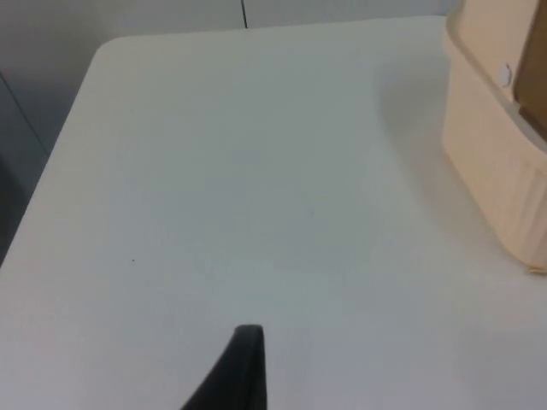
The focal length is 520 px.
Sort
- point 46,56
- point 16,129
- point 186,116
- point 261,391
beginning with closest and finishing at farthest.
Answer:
point 261,391, point 186,116, point 46,56, point 16,129

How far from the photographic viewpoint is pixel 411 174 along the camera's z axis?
54.1cm

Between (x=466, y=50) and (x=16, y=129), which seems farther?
(x=16, y=129)

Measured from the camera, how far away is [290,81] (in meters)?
0.666

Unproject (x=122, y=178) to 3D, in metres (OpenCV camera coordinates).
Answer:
(-0.168, -0.039, 0.572)

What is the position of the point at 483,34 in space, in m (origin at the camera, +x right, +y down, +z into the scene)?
(0.170, -0.148, 0.435)

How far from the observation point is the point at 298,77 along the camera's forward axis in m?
0.670

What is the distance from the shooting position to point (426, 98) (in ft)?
2.035

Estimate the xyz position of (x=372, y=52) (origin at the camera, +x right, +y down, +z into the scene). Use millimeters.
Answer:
(125, -213, 692)

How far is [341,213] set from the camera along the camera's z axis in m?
0.515

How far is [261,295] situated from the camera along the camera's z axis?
45.9cm

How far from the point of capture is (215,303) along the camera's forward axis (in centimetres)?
45.8

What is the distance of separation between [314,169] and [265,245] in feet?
0.368

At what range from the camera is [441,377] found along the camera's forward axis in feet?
1.314

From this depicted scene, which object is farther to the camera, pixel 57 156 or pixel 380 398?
pixel 57 156

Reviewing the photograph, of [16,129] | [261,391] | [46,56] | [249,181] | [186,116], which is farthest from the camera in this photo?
[16,129]

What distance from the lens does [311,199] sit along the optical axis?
1.739 ft

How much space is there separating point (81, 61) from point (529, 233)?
26.66 inches

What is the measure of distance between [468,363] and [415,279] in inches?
3.24

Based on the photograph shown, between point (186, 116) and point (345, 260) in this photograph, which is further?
point (186, 116)

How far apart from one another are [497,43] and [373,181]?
176mm

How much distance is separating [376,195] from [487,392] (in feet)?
0.691

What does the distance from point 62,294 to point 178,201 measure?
14.1 centimetres
